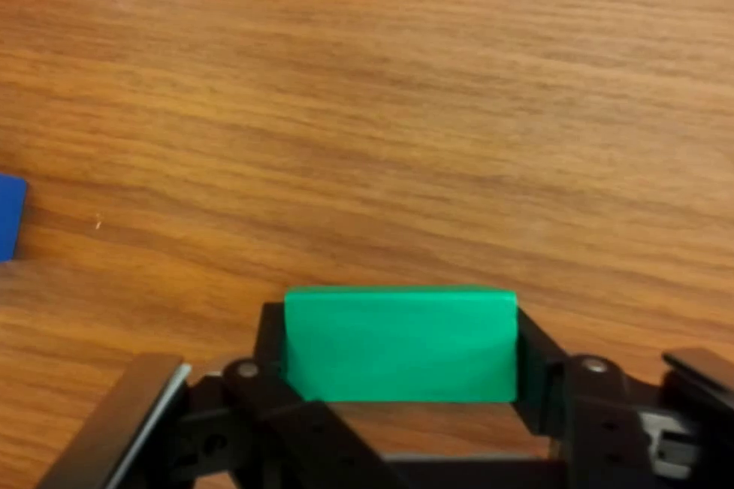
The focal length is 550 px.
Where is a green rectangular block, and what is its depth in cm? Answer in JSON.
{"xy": [397, 337], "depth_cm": 15.2}
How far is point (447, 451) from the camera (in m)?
0.179
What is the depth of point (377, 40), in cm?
17.7
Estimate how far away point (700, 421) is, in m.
0.112
